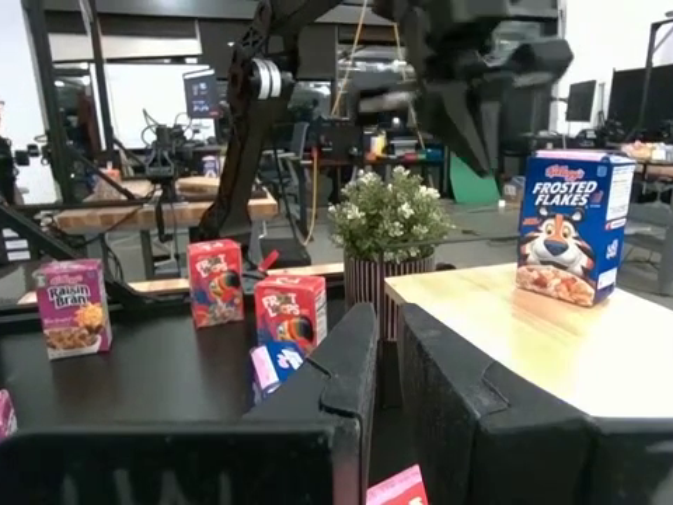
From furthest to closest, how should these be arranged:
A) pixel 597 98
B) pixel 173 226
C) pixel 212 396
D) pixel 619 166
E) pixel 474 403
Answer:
pixel 597 98, pixel 173 226, pixel 212 396, pixel 619 166, pixel 474 403

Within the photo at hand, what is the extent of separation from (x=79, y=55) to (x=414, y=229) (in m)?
5.144

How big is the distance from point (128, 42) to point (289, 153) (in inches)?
75.13

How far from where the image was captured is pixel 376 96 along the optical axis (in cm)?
36.1

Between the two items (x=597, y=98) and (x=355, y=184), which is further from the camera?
(x=597, y=98)

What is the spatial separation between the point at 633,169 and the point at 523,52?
0.140 m

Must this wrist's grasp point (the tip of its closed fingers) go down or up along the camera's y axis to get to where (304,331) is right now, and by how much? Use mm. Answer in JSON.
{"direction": "down", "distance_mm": 70}

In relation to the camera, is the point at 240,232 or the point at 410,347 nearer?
the point at 410,347

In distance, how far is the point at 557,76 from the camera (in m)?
0.381

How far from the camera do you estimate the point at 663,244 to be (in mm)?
3348

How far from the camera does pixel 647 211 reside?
11.156 feet

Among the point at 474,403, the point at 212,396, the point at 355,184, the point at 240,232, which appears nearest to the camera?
the point at 474,403

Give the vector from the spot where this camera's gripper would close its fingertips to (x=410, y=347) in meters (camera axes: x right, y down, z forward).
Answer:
(-0.001, 0.000, -0.018)

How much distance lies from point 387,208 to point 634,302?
0.973 feet

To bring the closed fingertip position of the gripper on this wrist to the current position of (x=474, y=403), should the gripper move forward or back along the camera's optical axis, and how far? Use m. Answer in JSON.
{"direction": "back", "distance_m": 0.046}

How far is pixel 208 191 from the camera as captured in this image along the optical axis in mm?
1850

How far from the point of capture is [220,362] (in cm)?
59.6

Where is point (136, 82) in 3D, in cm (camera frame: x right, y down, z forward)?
(-192.4, -164.4, 451.6)

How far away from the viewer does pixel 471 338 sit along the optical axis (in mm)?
327

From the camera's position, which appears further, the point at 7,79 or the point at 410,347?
the point at 7,79

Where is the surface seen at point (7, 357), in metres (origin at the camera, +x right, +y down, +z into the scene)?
(-0.438, 0.140, 0.628)

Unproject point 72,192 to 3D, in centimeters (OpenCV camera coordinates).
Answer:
(-113.8, -25.7, 202.7)

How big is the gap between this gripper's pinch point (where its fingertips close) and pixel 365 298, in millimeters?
525

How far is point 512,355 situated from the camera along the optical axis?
0.303 meters

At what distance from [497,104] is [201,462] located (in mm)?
371

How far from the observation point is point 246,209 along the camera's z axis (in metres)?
0.731

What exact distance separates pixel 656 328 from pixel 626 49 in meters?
5.235
